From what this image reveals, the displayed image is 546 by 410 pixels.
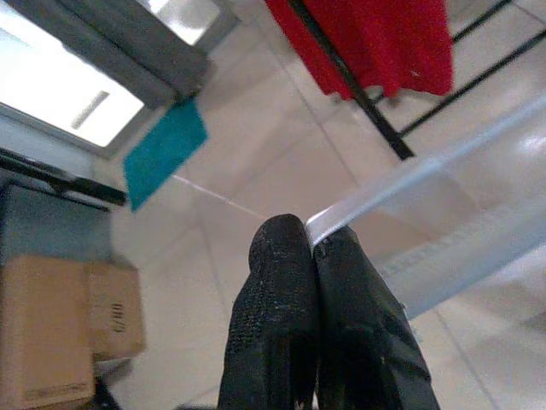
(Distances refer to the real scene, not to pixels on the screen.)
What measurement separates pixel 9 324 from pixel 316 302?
4.042 ft

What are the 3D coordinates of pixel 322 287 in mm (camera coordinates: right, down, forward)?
(9, 16, 67)

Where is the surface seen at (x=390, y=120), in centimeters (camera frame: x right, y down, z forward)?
(30.0, -22.7, 91.0)

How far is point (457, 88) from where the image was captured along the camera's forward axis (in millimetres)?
832

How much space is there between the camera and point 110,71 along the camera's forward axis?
1214 millimetres

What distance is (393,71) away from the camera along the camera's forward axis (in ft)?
2.388

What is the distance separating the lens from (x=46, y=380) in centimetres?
93.8

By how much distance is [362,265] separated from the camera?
6.8 cm

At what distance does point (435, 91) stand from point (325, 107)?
34.1 centimetres

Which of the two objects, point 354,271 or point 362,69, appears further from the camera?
point 362,69

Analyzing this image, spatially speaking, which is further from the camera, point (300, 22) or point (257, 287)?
point (300, 22)

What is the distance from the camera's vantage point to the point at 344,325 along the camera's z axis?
0.191 ft

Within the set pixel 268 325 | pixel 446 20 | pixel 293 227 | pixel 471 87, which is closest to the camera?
pixel 268 325

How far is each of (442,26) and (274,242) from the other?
68.7 centimetres

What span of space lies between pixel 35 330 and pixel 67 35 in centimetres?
90.6

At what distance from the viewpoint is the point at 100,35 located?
111.9cm

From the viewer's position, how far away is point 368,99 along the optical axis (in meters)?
0.815

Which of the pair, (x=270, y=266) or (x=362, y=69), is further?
(x=362, y=69)

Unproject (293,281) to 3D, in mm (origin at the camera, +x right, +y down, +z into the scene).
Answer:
(3, 14, 64)

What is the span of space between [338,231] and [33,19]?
4.393 ft

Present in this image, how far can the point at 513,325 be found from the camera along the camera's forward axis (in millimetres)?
653

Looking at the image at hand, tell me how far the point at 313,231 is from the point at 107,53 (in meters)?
1.326

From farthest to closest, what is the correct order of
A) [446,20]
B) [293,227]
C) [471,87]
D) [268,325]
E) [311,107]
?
[311,107], [471,87], [446,20], [293,227], [268,325]
